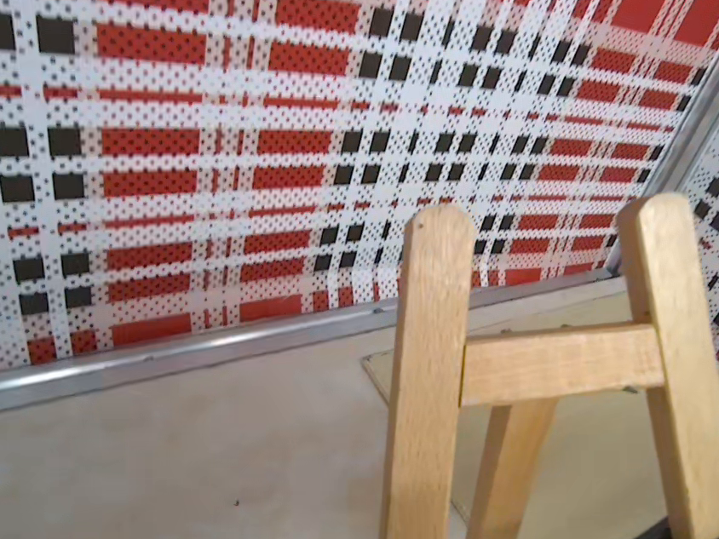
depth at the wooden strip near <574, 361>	16.7 cm
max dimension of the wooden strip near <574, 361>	5.9 cm
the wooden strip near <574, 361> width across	1.8 cm
